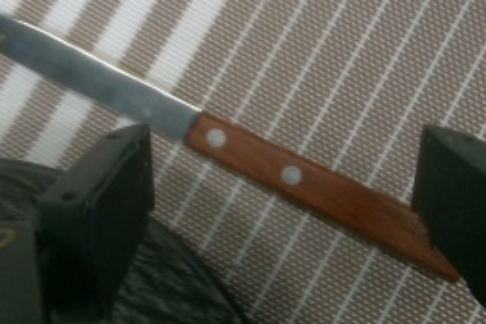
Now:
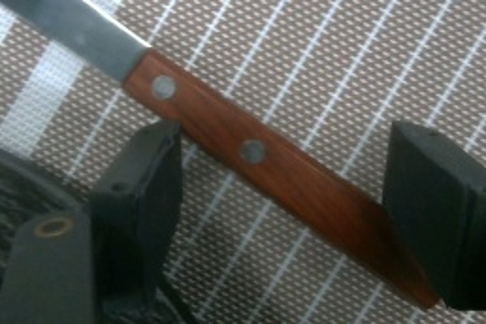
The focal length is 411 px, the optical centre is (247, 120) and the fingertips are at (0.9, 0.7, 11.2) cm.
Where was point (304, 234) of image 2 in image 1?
[338, 235]
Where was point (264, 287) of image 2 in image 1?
[303, 289]
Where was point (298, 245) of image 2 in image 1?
[332, 250]
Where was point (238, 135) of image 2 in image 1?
[278, 164]
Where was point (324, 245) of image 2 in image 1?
[356, 243]
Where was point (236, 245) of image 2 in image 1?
[279, 255]
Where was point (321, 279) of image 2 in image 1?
[353, 276]
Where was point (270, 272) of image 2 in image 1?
[307, 276]
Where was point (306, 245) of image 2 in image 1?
[340, 245]
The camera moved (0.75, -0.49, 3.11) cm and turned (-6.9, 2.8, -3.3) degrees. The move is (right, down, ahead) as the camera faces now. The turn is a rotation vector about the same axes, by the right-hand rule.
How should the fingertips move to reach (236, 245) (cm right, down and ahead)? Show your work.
In image 1: (279, 255)
Lens distortion: small
Without the rotation = (279, 255) rotated by (6.9, -2.8, 3.3) degrees = (252, 203)
Disparity in y = 203 - 245 = -42 px
Pixels from centre = 203 - 120 = 83 px
Depth = (focal length * move down - pixels from centre * move ahead) / disparity = (411 * (-0.49) - 83 * 3.11) / (-42) = (-201.39 - 258.13) / (-42) = -459.52 / (-42) = 10.9 cm
Right of the camera = (x - centre x) * depth / focal length = (236 - 247) * 10.9 / 411 = -0.3 cm
Down from the camera = (y - centre y) * depth / focal length = (245 - 120) * 10.9 / 411 = 3.3 cm
From the fingertips = (right, down, depth) - fingertips = (-0.3, 3.3, 10.9) - (0.9, 0.7, 11.2) = (-1.2, 2.6, -0.3) cm
Would closing now pinch that exact spot? no
